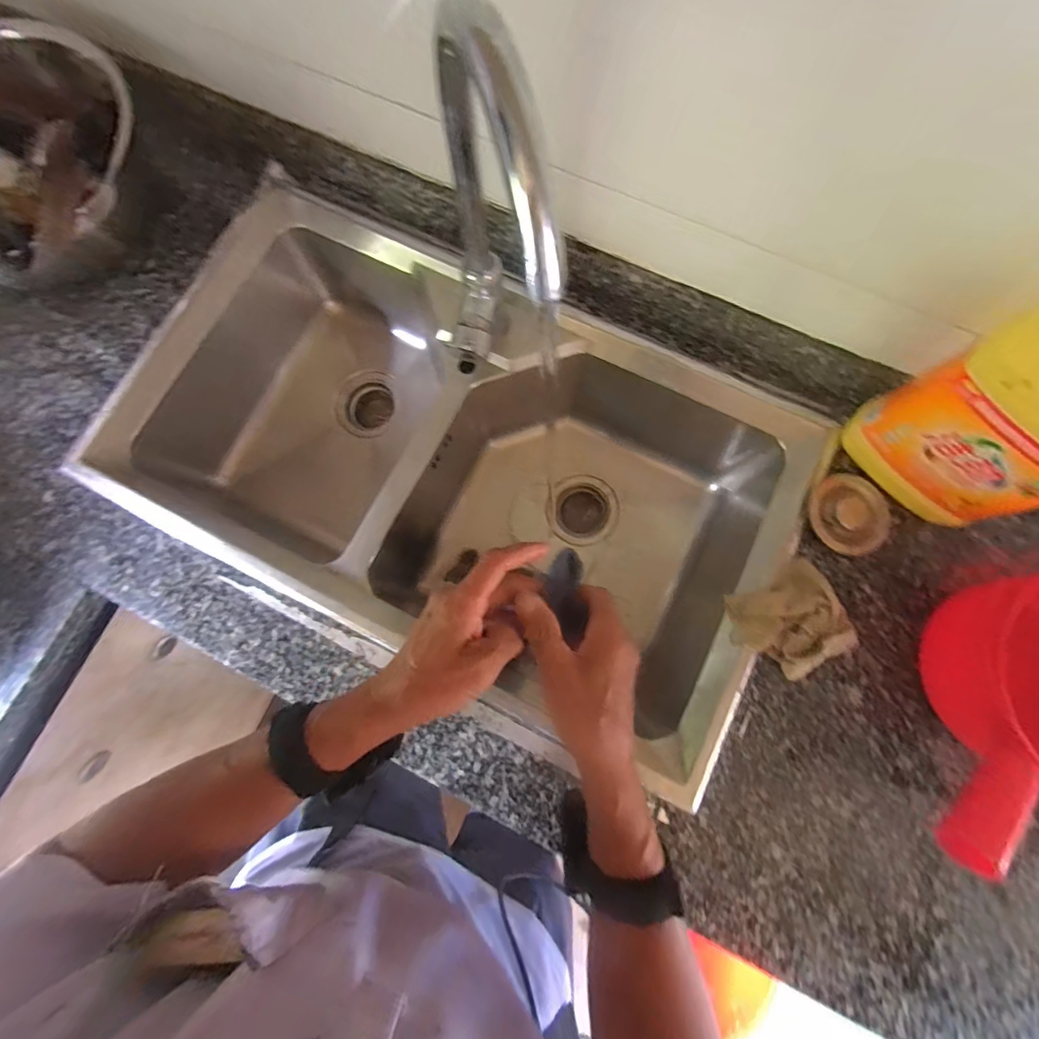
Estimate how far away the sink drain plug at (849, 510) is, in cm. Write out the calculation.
Endpoints: (806, 515), (893, 515)
Actual size: about 9.3 cm
Size in pixels = 893 - 806 = 87 px
Focal length: about 460 px
Depth = focal length * actual size / size in pixels = 460 * 9.3 / 87 = 49.2 cm
